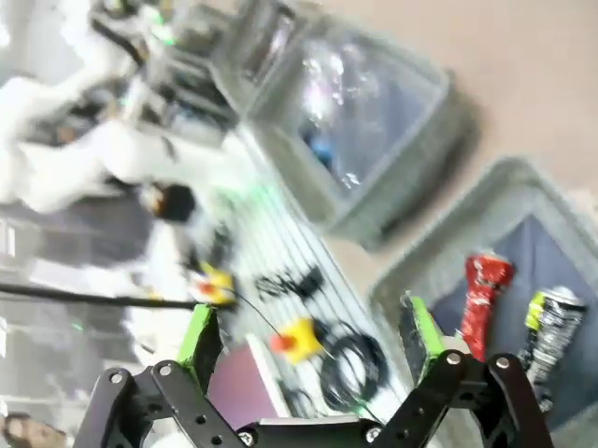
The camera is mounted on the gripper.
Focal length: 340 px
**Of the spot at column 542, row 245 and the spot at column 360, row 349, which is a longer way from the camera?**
spot at column 360, row 349

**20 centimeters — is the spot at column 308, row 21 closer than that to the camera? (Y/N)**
N

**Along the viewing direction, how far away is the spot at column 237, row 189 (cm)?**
93.7

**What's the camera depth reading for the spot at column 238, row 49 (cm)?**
73.9

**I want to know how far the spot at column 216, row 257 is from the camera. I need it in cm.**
100.9

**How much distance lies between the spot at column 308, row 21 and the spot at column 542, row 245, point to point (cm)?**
48.9

